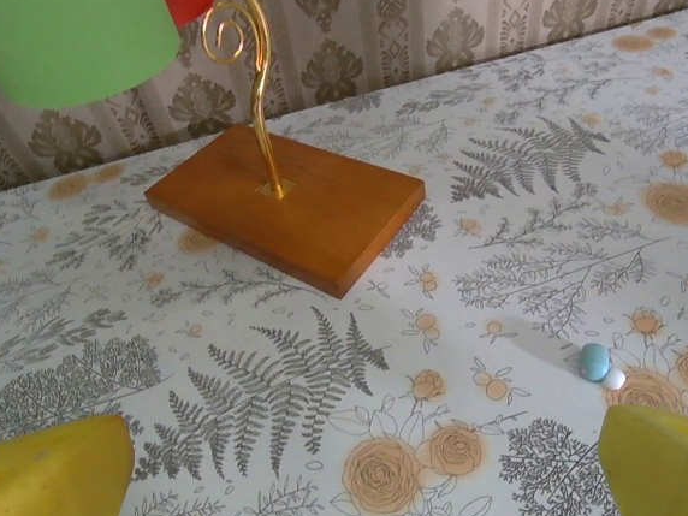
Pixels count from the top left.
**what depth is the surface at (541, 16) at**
The surface at (541, 16) lies at roughly 52.3 cm from the camera.

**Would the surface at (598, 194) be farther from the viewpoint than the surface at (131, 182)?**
No.

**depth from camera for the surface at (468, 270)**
The depth at the surface at (468, 270) is 32.6 cm.

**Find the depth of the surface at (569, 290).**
The camera's distance to the surface at (569, 290) comes out to 30.3 cm.

